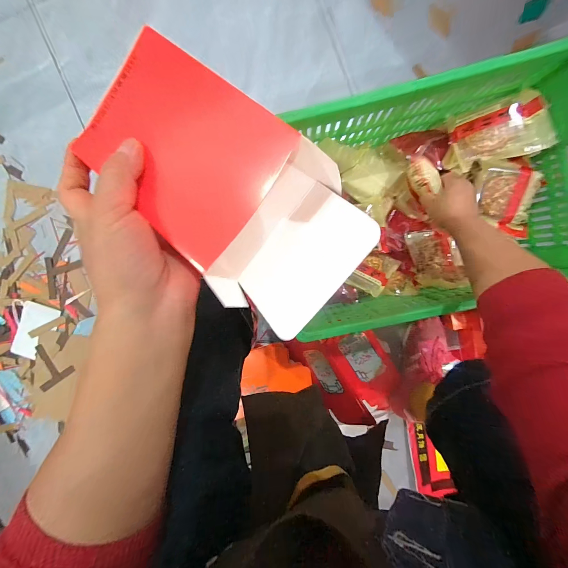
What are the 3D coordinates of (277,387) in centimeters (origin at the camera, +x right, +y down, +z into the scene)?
(-1.6, 23.6, 62.1)

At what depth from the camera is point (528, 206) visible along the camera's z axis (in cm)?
47.2

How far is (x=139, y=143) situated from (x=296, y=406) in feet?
1.673

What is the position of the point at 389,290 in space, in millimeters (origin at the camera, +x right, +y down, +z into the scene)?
(208, 12, 537)

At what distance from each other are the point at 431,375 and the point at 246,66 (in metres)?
0.748

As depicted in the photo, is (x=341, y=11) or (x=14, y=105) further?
(x=14, y=105)

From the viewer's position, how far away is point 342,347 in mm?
591

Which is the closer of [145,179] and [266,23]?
[145,179]

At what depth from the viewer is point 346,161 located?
0.519 meters

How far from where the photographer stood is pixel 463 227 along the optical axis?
14.68 inches

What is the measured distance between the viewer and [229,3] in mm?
615

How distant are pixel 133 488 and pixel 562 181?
66.4cm

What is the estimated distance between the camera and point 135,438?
16.2cm

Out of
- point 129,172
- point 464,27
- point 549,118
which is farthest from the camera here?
point 464,27

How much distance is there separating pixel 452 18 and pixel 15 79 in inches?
39.85

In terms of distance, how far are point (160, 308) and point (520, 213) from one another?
1.964ft

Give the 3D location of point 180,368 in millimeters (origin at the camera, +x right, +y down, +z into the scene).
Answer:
(-69, 57, 182)

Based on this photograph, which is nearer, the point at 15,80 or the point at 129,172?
the point at 129,172

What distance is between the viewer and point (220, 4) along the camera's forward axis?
0.618 meters

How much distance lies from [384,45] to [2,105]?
917 millimetres

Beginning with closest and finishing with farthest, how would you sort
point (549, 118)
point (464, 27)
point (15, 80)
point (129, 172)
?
1. point (129, 172)
2. point (549, 118)
3. point (464, 27)
4. point (15, 80)

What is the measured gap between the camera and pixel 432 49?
1.926 feet

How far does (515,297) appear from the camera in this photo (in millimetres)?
287
